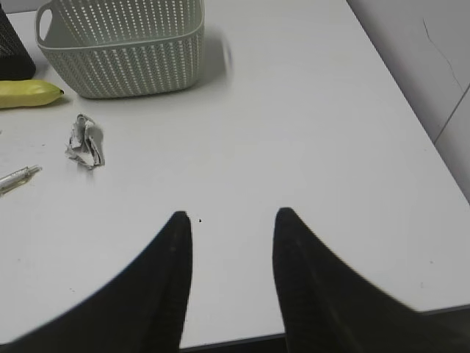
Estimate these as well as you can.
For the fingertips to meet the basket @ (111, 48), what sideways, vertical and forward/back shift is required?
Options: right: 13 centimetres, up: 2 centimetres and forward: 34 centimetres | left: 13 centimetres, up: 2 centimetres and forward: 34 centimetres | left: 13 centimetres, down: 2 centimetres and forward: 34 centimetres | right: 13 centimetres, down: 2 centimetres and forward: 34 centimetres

left: 13 centimetres, up: 2 centimetres and forward: 34 centimetres

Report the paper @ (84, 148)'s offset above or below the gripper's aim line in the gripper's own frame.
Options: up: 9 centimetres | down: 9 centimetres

down: 9 centimetres

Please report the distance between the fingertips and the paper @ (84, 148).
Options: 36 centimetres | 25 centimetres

36 centimetres

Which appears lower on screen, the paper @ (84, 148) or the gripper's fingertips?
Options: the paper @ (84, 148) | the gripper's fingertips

the gripper's fingertips

